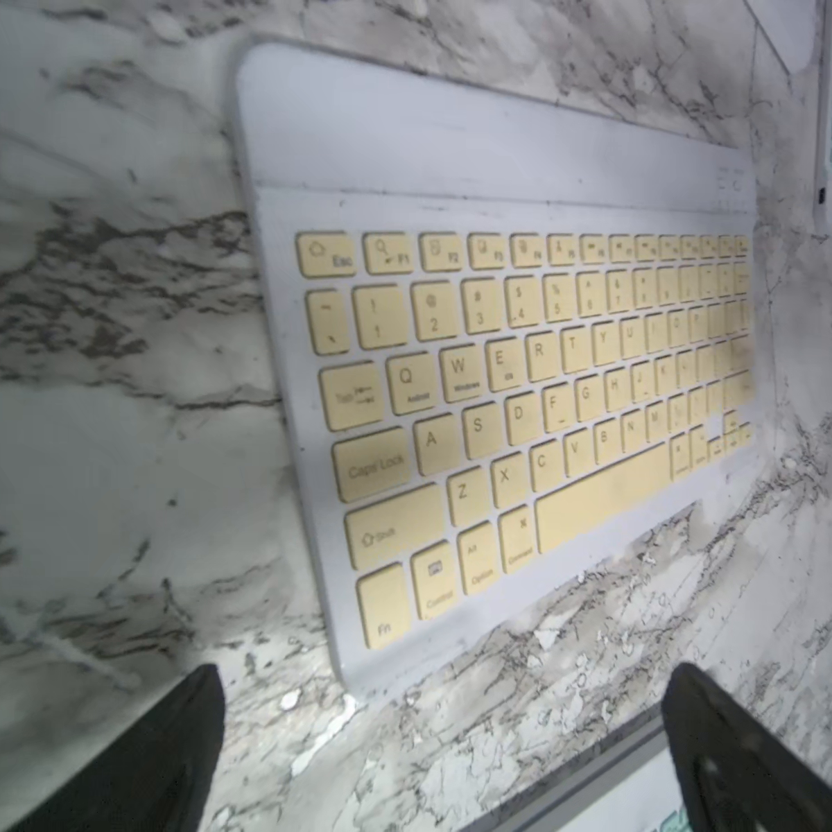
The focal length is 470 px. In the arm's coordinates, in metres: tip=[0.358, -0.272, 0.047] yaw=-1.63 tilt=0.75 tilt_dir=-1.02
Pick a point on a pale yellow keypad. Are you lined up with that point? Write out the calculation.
Pale yellow keypad: pixel (327, 258)
Where the gripper would land, going straight down: (357, 620)
Gap right in the picture: about -0.007 m
Gap up in the picture: about 0.087 m
Picture right, in the arm's axes = (cos(yaw), sin(yaw)) = (cos(-1.63), sin(-1.63)) = (-0.059, -0.998)
Picture up, in the arm's axes = (-sin(yaw), cos(yaw)) = (0.998, -0.059)
Move = gap right * picture right + gap up * picture up = -0.007 * (-0.059, -0.998) + 0.087 * (0.998, -0.059) = (0.087, 0.002) m
Target = tip + move = (0.358, -0.272) + (0.087, 0.002) = (0.445, -0.270) m
Length of the move = sqrt(0.087^2 + 0.002^2) = 0.087 m
Lined up (within 0.02 m)? 0.087 >= 0.02, so no
